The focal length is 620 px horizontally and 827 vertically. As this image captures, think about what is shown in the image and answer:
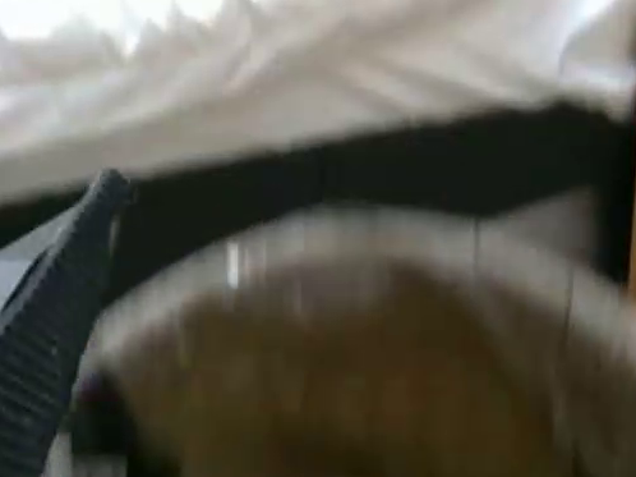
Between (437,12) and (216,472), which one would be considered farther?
(437,12)

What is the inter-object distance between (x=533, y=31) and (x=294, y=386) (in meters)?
0.820

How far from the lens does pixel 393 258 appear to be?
0.212m

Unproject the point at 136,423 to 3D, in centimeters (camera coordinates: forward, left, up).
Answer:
(21.0, 6.0, -4.6)

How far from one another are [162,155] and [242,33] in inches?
4.84

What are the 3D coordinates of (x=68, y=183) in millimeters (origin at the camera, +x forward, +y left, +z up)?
(601, 236, 40)

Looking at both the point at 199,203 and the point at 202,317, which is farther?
the point at 199,203

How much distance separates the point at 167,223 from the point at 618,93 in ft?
2.633

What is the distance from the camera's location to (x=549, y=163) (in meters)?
1.055

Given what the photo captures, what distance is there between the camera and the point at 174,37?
22.55 inches

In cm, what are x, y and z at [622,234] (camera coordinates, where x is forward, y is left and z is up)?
(125.5, -62.6, 0.6)

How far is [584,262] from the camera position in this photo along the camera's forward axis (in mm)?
1183

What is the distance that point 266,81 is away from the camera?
65.4 cm

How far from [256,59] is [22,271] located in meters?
0.552

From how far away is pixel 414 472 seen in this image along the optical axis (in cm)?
24.9

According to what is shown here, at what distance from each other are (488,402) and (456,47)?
666 millimetres

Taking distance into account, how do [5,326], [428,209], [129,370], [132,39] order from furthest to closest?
[428,209] > [132,39] > [129,370] > [5,326]

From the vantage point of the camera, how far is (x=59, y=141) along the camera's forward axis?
1.807 ft

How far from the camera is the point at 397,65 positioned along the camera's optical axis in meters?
0.775

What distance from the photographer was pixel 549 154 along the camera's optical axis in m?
1.050

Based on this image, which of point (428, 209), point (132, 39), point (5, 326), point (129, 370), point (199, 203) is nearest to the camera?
point (5, 326)

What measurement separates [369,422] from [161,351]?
0.275 feet

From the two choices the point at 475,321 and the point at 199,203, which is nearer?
the point at 475,321
